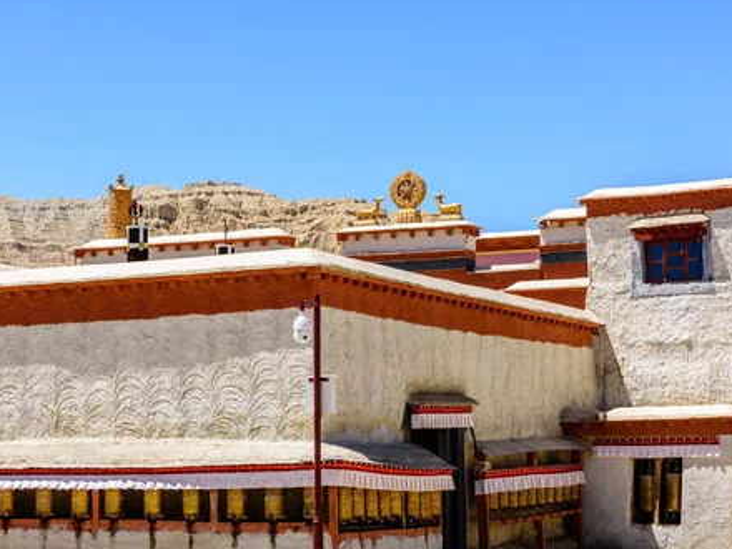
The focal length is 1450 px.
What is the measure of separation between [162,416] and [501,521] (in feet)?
21.3

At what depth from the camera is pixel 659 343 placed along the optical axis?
2881 centimetres

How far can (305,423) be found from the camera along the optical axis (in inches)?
784

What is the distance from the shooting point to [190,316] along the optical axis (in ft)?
68.9

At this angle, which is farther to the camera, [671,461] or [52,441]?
[671,461]

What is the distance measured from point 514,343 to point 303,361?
705 cm

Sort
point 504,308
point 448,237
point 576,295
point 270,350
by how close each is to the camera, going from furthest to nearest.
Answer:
point 448,237
point 576,295
point 504,308
point 270,350

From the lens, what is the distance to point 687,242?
2859 centimetres

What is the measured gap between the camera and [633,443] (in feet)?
87.9

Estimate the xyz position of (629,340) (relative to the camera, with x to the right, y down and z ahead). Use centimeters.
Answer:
(533, 133, 2919)

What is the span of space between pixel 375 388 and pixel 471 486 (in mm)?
3213

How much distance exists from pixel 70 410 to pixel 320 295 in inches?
184

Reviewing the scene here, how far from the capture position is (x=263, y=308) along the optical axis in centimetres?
2053

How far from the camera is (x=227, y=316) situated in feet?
68.1

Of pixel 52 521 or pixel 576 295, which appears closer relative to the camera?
pixel 52 521

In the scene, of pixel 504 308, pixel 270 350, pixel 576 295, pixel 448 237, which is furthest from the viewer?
pixel 448 237

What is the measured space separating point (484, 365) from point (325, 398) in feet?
22.3

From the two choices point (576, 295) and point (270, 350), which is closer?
point (270, 350)

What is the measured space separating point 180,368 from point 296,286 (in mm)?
2189

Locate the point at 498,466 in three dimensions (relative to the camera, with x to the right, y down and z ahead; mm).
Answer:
(2265, 3293, 24781)

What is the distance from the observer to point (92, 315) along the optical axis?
21.7 metres

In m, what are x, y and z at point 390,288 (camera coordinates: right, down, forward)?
(0.37, 0.21, 21.98)

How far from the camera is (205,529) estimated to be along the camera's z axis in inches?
778
